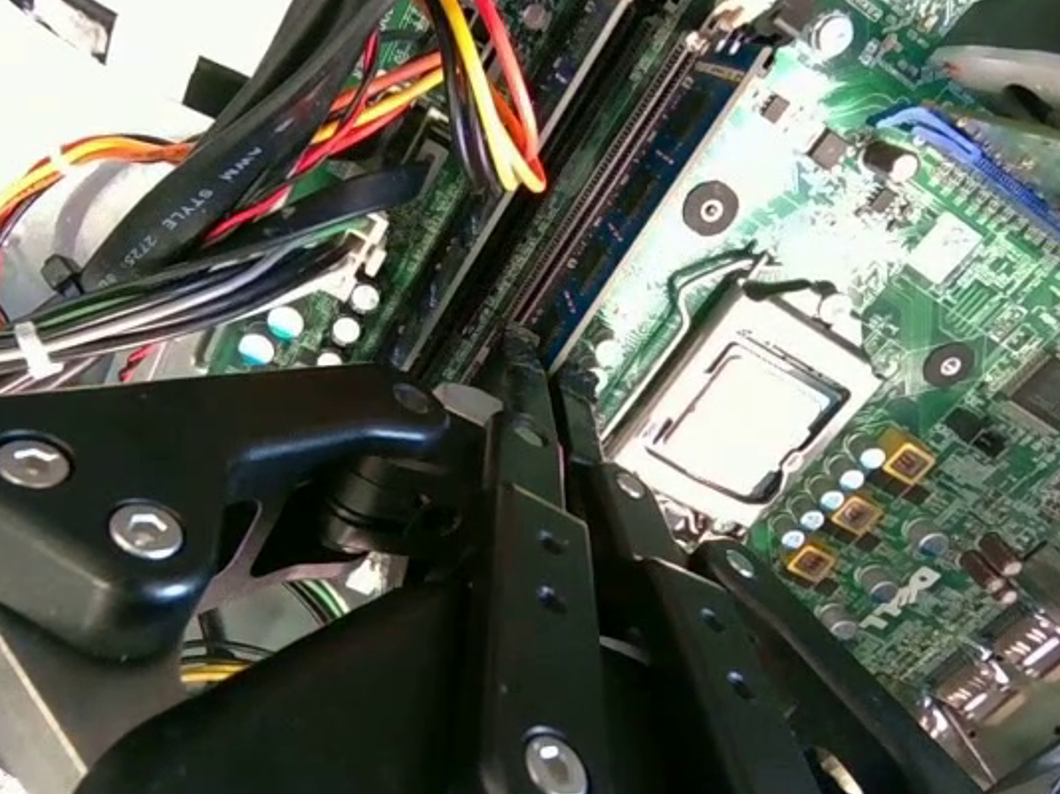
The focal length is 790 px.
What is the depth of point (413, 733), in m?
0.07
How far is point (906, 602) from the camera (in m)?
0.23
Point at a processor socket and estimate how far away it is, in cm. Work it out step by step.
Pixel: (757, 390)
Edges: (669, 496), (817, 322)
Size in pixels = sqrt((817 - 669)**2 + (496 - 322)**2) = 228 px
Actual size ~ 5.4 cm
Distance from the camera = focal length * actual size / size in pixels = 790 * 5.4 / 228 = 18.7 cm
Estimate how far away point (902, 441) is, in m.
0.20
